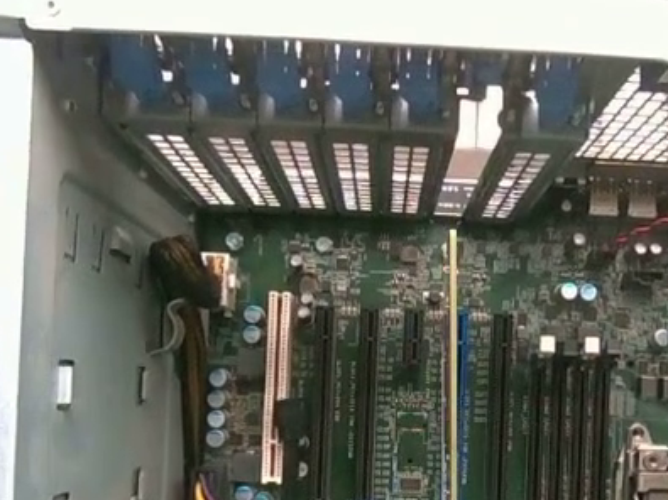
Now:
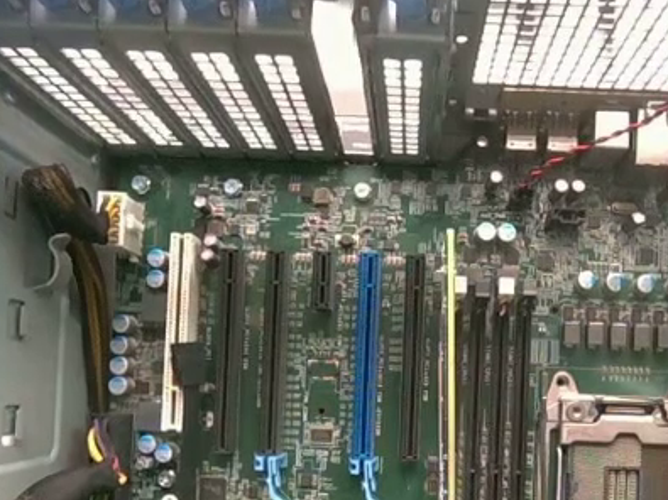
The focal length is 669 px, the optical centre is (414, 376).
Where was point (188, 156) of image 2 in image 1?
[280, 214]
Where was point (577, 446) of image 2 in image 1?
[652, 494]
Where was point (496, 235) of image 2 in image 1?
[578, 295]
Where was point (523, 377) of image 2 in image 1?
[602, 428]
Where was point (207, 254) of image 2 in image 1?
[303, 311]
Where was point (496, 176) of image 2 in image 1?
[579, 239]
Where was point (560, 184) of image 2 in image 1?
[639, 248]
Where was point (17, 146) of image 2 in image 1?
[143, 218]
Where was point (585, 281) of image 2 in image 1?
[662, 338]
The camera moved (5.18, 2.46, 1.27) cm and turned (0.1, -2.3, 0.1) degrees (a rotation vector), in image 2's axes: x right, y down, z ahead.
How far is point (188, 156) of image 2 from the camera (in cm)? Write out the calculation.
Match in image 1: (280, 214)
Lens distortion: small
Without the rotation = (280, 214) rotated by (-0.1, 2.3, -0.1) degrees = (307, 217)
Parallax in x = 307 − 188 = 119 px
Pixels from centre = 307 − 414 = -107 px
Depth = (focal length × move right − pixels from centre × move ahead) ÷ parallax = (669 × 5.18 − (-107) × 1.27) ÷ 119 = (3465.42 − (-135.89)) ÷ 119 = 3601.31 ÷ 119 = 30.3 cm
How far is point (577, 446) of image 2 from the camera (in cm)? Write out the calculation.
Match in image 1: (652, 494)
Lens distortion: small
Without the rotation = (652, 494) rotated by (-0.1, 2.3, -0.1) degrees = (683, 497)
Parallax in x = 683 − 577 = 106 px
Pixels from centre = 683 − 414 = 269 px
Depth = (focal length × move right − pixels from centre × move ahead) ÷ parallax = (669 × 5.18 − 269 × 1.27) ÷ 106 = (3465.42 − 341.63) ÷ 106 = 3123.79 ÷ 106 = 29.5 cm
